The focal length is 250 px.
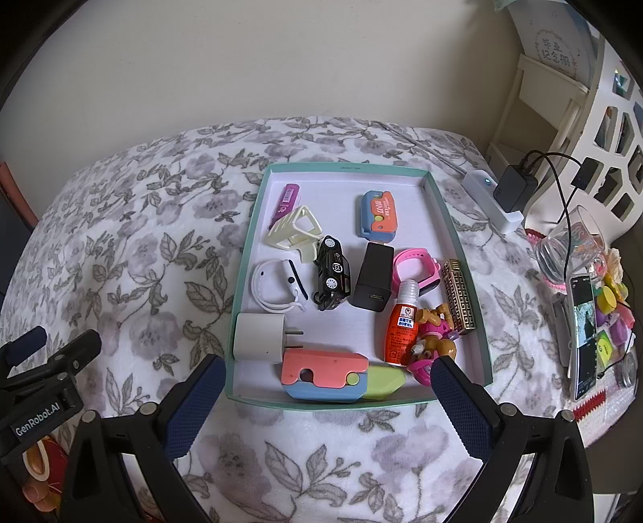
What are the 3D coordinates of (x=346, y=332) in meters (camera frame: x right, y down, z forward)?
(0.019, 0.045, 0.225)

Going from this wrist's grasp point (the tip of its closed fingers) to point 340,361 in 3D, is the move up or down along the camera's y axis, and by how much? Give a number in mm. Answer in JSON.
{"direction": "down", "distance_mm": 26}

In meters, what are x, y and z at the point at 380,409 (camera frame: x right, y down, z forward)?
(0.047, 0.109, 0.191)

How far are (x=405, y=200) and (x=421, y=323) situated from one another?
0.19 metres

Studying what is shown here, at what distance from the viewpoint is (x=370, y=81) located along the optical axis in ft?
1.28

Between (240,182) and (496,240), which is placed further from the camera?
(240,182)

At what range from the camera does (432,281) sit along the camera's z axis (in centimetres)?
22.9

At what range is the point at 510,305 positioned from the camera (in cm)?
23.8

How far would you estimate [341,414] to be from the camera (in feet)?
0.62

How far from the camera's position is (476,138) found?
0.46m

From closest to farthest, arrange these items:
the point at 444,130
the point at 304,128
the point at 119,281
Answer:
1. the point at 119,281
2. the point at 304,128
3. the point at 444,130

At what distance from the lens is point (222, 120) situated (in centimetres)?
45.6

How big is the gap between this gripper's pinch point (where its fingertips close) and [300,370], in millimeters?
70

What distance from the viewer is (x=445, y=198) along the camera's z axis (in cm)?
32.4

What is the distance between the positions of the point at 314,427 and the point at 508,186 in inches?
14.69

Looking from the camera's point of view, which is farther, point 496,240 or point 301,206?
point 496,240

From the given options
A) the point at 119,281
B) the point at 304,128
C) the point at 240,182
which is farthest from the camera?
the point at 304,128

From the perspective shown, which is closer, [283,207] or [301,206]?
[301,206]

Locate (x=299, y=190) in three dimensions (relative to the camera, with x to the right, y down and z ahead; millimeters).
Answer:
(-36, -125, 317)

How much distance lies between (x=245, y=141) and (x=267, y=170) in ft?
0.56

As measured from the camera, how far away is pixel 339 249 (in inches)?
9.25

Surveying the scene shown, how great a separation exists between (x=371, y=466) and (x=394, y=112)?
616mm

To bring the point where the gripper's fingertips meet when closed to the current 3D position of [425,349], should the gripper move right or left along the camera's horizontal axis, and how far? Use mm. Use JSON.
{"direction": "right", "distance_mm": 78}

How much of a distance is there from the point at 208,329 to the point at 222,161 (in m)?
0.29

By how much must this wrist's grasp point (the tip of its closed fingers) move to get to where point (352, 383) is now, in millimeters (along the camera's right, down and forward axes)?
(20, 42, 56)

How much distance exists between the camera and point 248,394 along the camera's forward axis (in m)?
0.20

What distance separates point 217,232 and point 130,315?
6.08 inches
